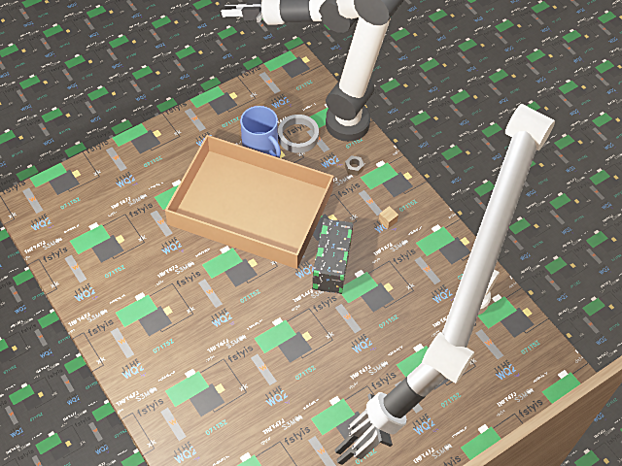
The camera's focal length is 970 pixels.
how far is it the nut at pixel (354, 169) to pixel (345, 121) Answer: Around 0.12 meters.
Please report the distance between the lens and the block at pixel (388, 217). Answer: Roughly 2.14 meters.
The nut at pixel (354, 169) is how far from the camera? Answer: Its depth is about 2.22 meters.
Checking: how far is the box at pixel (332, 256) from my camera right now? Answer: Roughly 2.03 meters from the viewpoint.
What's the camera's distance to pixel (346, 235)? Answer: The camera is 2.06 meters from pixel (346, 235).
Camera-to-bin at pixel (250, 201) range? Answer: Around 2.19 meters.
